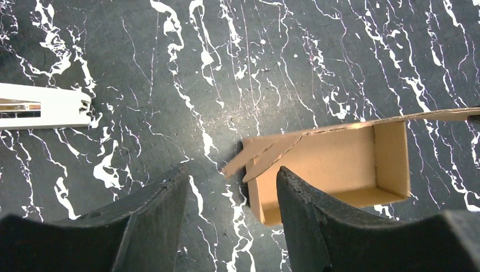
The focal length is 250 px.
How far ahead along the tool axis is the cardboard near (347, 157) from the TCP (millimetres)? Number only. 111
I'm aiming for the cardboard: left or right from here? right
